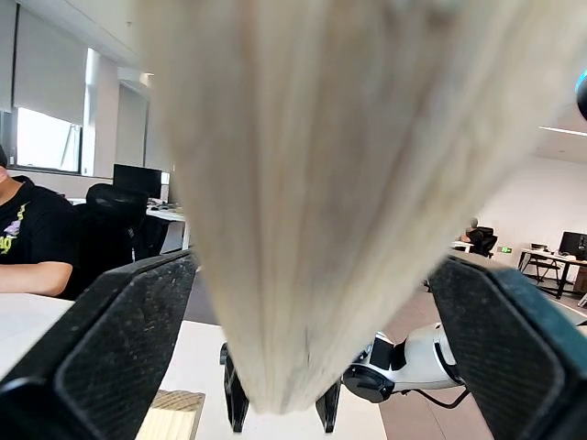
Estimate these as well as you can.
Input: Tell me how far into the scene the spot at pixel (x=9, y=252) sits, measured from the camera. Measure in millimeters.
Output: It's about 859 mm away.
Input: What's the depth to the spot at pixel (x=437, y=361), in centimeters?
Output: It's 36.0 cm away.
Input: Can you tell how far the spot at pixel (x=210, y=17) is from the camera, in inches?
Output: Close to 1.4 in.
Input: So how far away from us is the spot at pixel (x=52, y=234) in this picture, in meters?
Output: 0.871 m or so.
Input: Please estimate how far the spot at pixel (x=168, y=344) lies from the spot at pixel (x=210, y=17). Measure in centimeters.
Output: I get 7.9 cm.
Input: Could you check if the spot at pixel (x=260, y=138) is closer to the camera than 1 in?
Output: No.
